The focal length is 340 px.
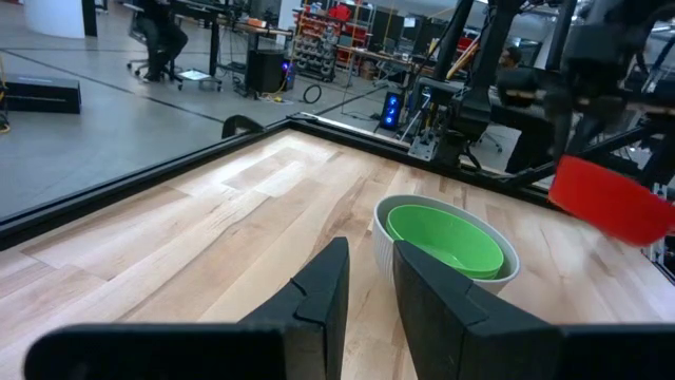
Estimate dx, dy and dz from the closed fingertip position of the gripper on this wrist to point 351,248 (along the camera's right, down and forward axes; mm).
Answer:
(4, 51, 330)

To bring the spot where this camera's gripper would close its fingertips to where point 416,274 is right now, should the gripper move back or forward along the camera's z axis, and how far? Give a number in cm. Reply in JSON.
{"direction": "back", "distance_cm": 2.8}

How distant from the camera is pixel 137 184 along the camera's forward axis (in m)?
0.455

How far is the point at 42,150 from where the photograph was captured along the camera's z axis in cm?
207.6

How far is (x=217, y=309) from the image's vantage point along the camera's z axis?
304mm

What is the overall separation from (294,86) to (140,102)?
6.389ft

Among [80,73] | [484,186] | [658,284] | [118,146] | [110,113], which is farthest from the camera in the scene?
[80,73]

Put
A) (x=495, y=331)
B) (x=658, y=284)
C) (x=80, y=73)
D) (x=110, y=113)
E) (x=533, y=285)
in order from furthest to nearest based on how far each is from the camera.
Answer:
(x=80, y=73)
(x=110, y=113)
(x=658, y=284)
(x=533, y=285)
(x=495, y=331)

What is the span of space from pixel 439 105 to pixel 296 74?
411.1 cm

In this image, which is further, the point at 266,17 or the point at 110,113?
the point at 266,17

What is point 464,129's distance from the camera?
0.694 meters

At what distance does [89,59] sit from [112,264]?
189.26 inches

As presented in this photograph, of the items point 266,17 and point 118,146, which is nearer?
point 118,146

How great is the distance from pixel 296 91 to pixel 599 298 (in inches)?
166.75

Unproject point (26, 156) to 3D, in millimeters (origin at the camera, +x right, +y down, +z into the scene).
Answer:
(-1842, -221, 1985)

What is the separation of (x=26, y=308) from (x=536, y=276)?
1.870ft

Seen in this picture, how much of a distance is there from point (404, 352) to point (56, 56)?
196.86 inches

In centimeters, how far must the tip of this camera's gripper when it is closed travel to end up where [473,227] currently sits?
32.0

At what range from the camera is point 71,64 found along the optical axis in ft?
11.847

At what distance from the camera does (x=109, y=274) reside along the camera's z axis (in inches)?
12.31

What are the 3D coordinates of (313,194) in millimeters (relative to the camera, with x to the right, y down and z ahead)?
(-43, 1, 555)

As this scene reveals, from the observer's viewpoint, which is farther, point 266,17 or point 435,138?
point 266,17

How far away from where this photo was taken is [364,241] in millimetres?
462

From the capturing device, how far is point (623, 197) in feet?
1.002

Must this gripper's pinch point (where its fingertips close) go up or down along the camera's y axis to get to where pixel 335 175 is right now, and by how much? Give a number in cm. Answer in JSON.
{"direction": "up", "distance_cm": 5.4}

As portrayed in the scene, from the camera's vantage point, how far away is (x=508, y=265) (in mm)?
329

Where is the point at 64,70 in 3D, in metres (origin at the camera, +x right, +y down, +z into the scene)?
(-2.805, -1.263, 3.437)
